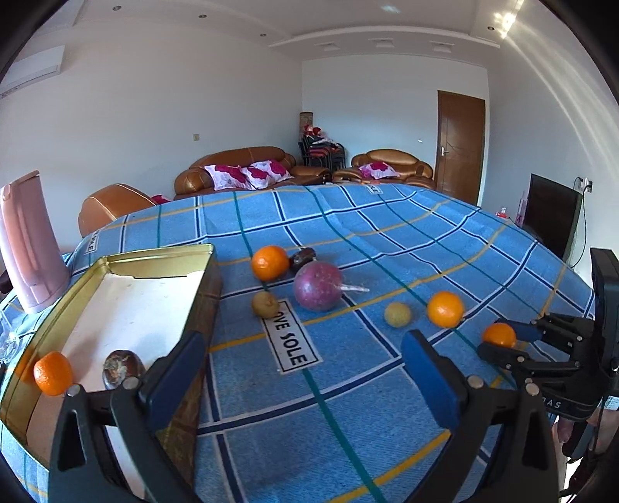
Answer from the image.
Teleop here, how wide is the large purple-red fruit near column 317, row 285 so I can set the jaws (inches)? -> 1.8
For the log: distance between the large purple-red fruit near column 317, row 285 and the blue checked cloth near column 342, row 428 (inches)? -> 5.1
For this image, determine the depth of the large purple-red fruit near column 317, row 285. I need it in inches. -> 8.7
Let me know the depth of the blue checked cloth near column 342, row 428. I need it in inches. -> 5.2
